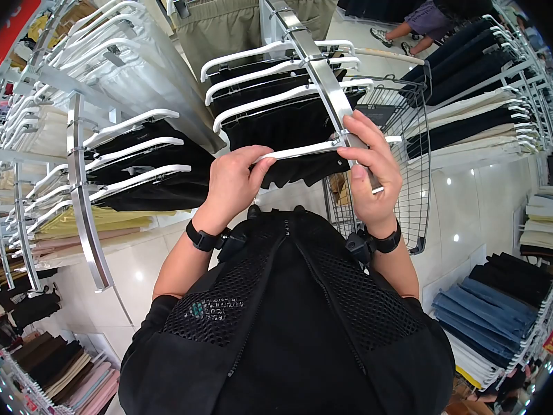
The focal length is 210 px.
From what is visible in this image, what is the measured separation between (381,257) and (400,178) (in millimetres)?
161

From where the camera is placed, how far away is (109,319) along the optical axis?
140.1 centimetres

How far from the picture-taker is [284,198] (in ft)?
4.937

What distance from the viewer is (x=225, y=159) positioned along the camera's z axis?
1.036 ft

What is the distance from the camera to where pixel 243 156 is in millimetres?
315

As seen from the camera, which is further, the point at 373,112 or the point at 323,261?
the point at 373,112

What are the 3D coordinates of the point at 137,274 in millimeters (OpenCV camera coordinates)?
(-1179, 571, 1464)

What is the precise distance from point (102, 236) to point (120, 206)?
64.2 cm

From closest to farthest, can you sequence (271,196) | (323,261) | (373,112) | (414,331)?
(414,331) → (323,261) → (373,112) → (271,196)

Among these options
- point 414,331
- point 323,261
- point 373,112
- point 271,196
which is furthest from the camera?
point 271,196

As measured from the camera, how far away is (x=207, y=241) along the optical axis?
34.2 centimetres

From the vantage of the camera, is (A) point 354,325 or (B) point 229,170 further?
(B) point 229,170

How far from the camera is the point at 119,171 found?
44.4cm

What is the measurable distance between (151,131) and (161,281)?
34.4 centimetres

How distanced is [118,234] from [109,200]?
29.79 inches

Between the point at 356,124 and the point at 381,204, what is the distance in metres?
0.104

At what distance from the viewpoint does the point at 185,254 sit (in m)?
0.343

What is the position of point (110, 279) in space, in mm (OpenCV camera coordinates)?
(-288, 123, 270)

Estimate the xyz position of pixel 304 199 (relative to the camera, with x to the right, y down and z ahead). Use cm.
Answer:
(20.2, -5.9, 151.7)

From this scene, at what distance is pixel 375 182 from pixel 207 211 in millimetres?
257

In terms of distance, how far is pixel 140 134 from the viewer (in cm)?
41.4

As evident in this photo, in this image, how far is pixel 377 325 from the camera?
19.6 cm
